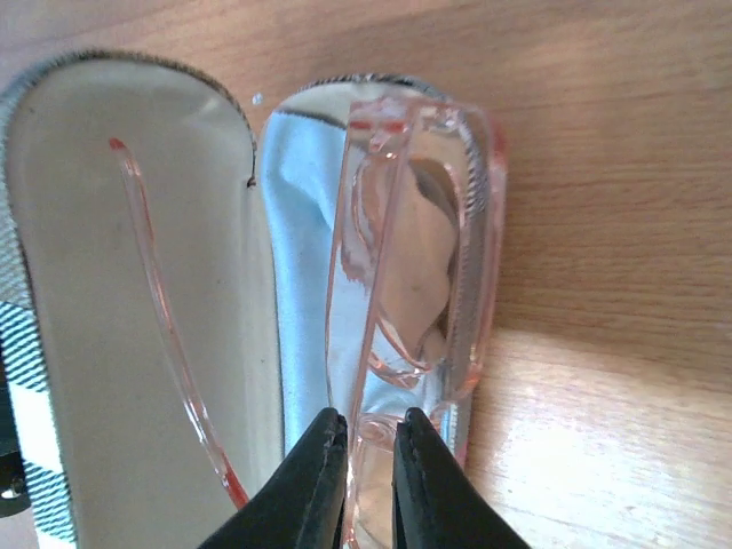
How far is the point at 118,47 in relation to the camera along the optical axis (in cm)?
17.7

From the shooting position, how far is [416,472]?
65 millimetres

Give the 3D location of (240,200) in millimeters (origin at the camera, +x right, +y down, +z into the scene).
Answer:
(-32, -18, 114)

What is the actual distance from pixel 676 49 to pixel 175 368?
121 millimetres

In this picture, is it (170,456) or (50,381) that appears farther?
(170,456)

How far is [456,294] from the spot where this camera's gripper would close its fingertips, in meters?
0.033

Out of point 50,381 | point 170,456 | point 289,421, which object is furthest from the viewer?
point 289,421

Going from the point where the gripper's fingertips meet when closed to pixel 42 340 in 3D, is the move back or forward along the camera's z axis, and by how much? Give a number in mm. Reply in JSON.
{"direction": "back", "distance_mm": 18}

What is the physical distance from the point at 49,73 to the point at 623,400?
0.423 ft

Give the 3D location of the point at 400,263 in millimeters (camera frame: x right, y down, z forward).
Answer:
(8, -2, 99)

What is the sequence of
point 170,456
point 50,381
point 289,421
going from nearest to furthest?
point 50,381, point 170,456, point 289,421

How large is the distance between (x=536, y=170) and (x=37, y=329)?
103 mm

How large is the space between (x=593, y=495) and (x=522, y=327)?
0.143ft

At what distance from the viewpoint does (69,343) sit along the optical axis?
0.082m

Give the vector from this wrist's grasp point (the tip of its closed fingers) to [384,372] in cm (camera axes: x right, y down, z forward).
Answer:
(0.3, -0.9, 1.0)

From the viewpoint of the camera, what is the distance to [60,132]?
78 millimetres

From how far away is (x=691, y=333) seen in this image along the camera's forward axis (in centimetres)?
8.8

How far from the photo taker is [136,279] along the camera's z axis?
0.094 meters

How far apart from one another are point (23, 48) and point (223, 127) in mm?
195

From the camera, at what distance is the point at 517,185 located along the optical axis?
3.99 inches

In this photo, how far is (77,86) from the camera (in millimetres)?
79

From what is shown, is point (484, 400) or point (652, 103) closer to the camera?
point (652, 103)

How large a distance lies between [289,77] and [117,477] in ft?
0.366

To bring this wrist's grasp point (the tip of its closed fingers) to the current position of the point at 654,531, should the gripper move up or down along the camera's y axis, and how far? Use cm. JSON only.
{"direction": "down", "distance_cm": 2.6}

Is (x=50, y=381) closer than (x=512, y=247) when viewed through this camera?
Yes

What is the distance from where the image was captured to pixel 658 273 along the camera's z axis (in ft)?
0.293

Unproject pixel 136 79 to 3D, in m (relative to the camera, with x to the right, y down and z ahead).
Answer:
(-0.045, -0.038, 0.087)
